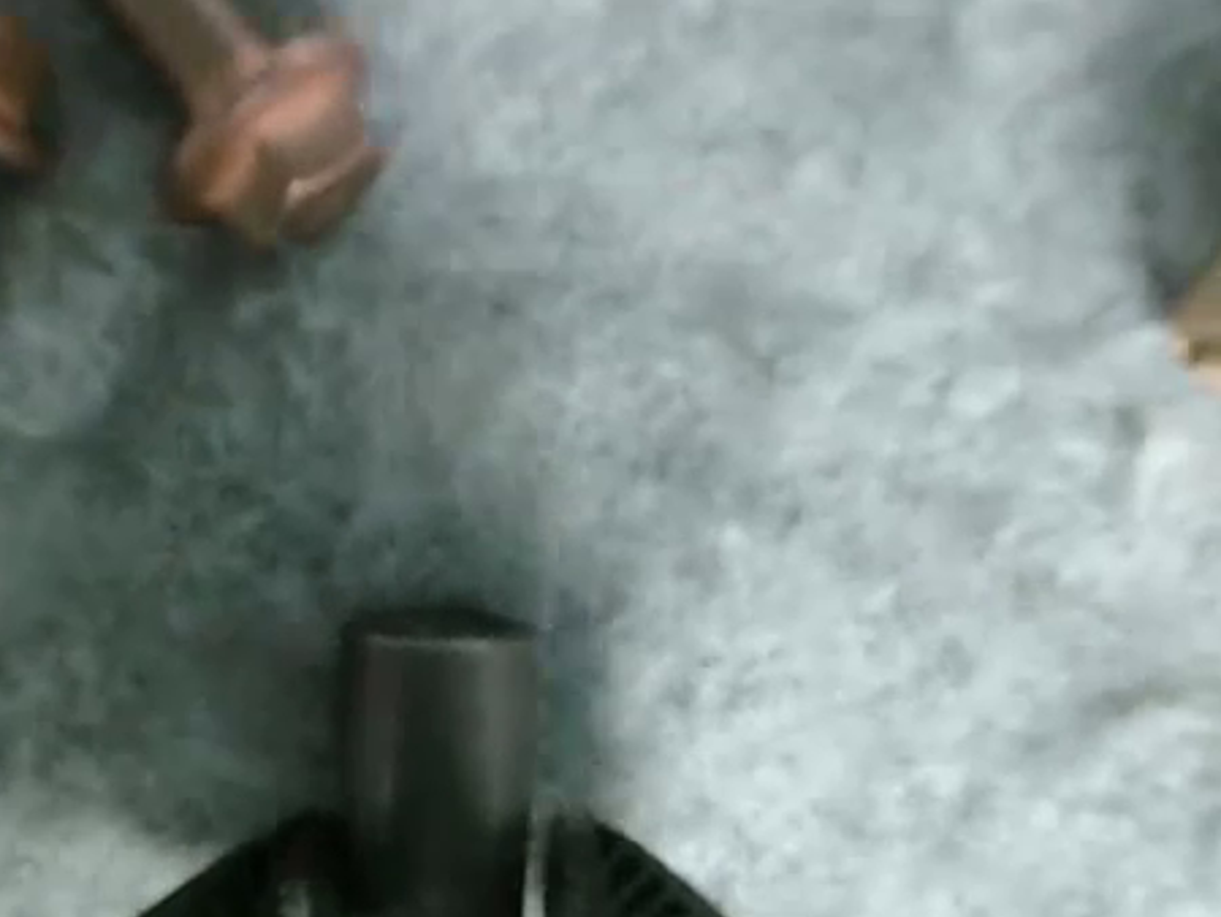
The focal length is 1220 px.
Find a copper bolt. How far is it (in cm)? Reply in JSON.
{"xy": [278, 161], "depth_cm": 9.5}
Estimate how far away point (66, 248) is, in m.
0.106
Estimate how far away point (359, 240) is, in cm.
10.7
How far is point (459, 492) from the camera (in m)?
0.112
